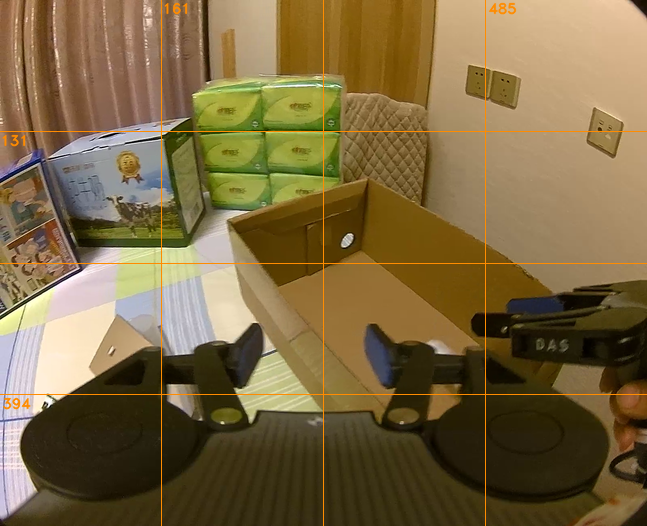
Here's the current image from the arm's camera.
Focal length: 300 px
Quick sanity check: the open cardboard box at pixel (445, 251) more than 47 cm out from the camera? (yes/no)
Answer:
no
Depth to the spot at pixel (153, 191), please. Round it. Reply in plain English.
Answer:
Close to 42 cm.
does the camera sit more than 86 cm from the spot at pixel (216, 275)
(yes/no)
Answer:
no
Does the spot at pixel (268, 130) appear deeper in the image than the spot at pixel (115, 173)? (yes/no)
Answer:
yes
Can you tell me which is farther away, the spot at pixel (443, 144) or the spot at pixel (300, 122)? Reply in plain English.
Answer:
The spot at pixel (443, 144) is deeper.
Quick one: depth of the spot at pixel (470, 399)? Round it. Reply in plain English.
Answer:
Somewhere near 6 cm.
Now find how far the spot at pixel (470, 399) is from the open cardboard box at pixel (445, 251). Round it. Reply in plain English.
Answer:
Best guess: 31 cm.
